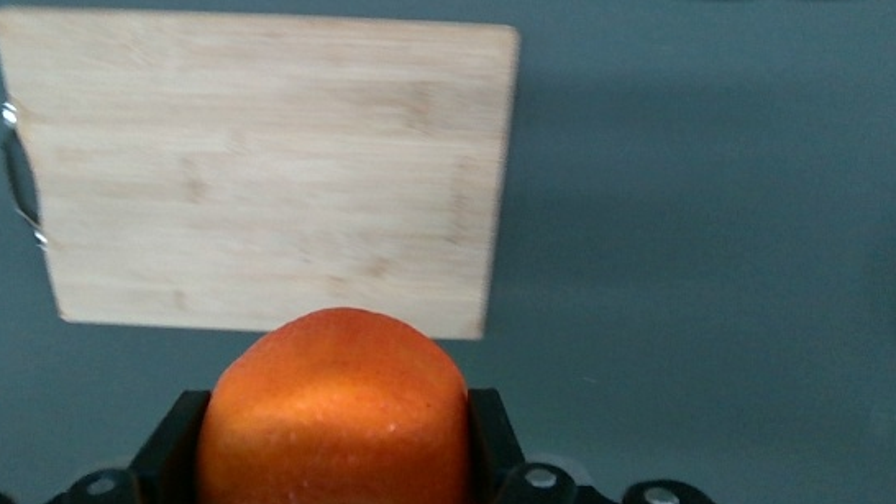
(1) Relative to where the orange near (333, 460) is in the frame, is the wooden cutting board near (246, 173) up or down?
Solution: up
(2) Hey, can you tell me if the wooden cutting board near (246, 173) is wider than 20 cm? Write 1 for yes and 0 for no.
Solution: 1
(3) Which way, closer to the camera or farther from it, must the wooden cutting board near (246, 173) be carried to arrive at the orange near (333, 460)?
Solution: closer
